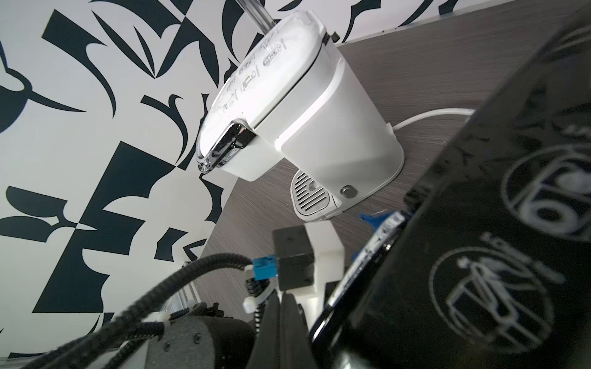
Question: Give an estimate of the distance between the white coffee machine at (x=304, y=111) and the spot at (x=132, y=267). [centimeters] Tell me briefly.
Answer: 66.5 centimetres or so.

Question: For this photo, is the spot at (x=349, y=134) or the spot at (x=169, y=82) closer to the camera? Tell me briefly.
Answer: That's the spot at (x=349, y=134).

Question: When you look at this picture and think about how far things are from the camera, which would you say is nearer, the spot at (x=455, y=11) or the white coffee machine at (x=304, y=111)? Tell me briefly.
Answer: The white coffee machine at (x=304, y=111) is nearer the lens.

Question: distance from camera to the spot at (x=186, y=254) (centimeters)? Tell me briefly.
Answer: Depth: 68.4 centimetres.

